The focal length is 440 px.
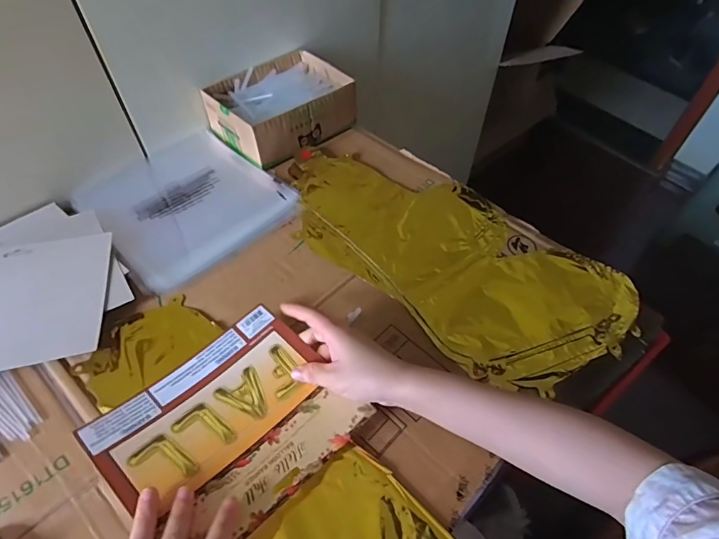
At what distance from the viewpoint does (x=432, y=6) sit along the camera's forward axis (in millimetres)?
1321

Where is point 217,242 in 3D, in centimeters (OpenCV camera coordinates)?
(-17.5, -3.3, 56.6)

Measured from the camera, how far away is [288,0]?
71.1 cm

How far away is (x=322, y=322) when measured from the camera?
40.6 centimetres

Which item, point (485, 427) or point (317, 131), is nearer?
point (485, 427)

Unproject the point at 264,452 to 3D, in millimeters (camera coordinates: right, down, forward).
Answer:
(-81, 157, 375)

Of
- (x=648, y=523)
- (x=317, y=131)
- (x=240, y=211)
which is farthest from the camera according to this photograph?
(x=317, y=131)

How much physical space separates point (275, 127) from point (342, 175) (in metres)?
0.108

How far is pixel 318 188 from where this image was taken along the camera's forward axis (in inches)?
24.25

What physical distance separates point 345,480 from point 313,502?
0.106 feet

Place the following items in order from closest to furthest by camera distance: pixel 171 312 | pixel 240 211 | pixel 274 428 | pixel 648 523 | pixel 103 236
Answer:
pixel 648 523, pixel 274 428, pixel 171 312, pixel 103 236, pixel 240 211

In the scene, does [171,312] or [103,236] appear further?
[103,236]

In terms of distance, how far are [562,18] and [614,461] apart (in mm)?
1475

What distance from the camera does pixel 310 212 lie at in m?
0.592

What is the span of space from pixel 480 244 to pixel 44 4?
61.1 centimetres

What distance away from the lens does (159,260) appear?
538 millimetres

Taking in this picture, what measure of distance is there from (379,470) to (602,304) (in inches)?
13.04

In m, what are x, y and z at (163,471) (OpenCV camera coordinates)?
(-0.156, 0.161, 0.355)

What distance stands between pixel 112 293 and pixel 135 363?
8.6 centimetres

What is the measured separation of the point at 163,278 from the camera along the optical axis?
1.714 ft

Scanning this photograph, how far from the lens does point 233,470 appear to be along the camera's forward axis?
0.362 m

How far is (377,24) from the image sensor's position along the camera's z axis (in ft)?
2.675

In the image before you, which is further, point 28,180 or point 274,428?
point 28,180
